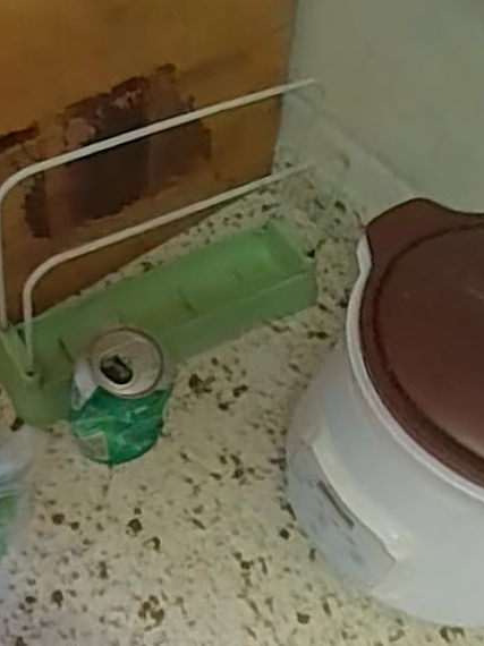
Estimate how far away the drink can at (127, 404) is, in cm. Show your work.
Endpoints: (120, 327), (119, 464)
Actual size ≈ 9.8 cm
Apparent size = √((120 − 119)² + (464 − 327)²) = 137 px
Focal length ≈ 840 px
Distance = focal length × actual size ÷ apparent size = 840 × 9.8 ÷ 137 = 60.1 cm
